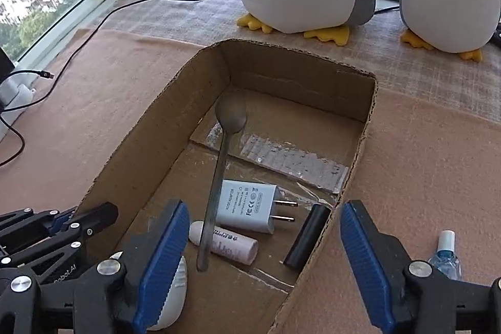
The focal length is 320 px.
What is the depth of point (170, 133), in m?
0.282
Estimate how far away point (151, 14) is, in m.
0.496
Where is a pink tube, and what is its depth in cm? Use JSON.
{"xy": [229, 242], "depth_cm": 21.8}
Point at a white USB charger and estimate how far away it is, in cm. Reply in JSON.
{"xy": [247, 204], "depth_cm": 23.2}
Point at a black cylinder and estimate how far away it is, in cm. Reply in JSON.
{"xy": [306, 237], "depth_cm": 21.6}
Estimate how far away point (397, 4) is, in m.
0.390
